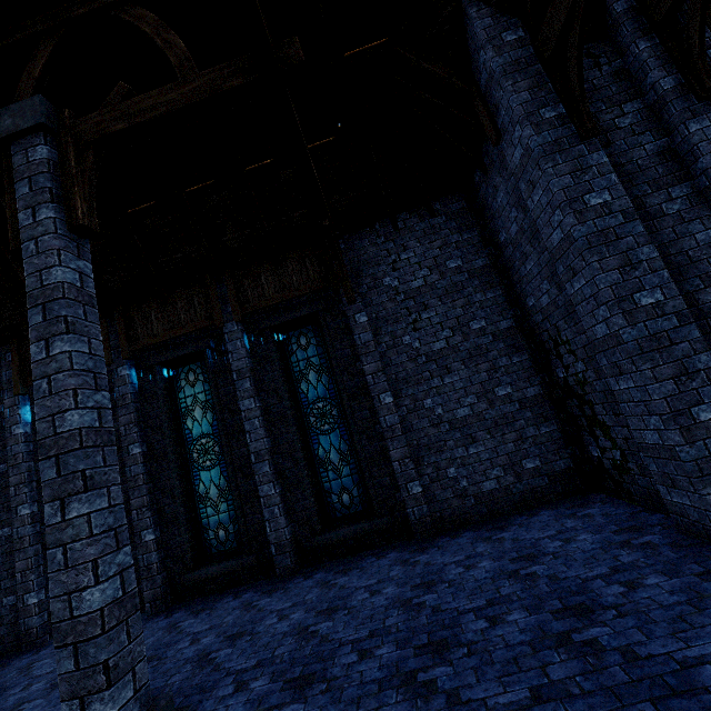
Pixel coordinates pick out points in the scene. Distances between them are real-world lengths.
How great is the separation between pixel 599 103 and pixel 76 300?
7.62 metres

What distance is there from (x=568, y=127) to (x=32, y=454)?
1308 centimetres

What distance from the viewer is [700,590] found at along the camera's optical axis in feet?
11.2

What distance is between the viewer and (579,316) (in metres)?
5.27

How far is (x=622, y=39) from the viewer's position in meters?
5.33

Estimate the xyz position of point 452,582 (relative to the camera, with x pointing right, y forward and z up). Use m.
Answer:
(1.38, 5.05, -3.23)

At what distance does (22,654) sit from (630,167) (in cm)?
1449

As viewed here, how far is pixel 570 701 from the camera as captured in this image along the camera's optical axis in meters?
2.68

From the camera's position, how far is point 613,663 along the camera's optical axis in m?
2.89

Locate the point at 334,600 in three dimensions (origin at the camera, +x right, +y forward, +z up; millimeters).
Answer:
(-325, 5629, -3879)

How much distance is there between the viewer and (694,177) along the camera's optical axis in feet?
16.1

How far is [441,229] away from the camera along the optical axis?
8.49 metres

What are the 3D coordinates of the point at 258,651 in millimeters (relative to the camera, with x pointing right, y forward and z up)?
(-1305, 4773, -3975)

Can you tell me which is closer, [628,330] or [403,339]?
[628,330]

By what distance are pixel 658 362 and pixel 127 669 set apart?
6.43m

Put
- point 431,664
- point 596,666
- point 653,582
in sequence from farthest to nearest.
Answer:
point 653,582 > point 431,664 > point 596,666

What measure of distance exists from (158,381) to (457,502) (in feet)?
24.6

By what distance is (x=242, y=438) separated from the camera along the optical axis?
27.4ft

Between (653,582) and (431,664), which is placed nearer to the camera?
(431,664)

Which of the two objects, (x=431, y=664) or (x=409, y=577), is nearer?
(x=431, y=664)

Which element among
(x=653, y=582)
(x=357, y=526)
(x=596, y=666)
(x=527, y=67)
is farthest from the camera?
(x=357, y=526)

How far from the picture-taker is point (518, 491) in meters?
7.22

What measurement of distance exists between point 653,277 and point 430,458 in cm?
492
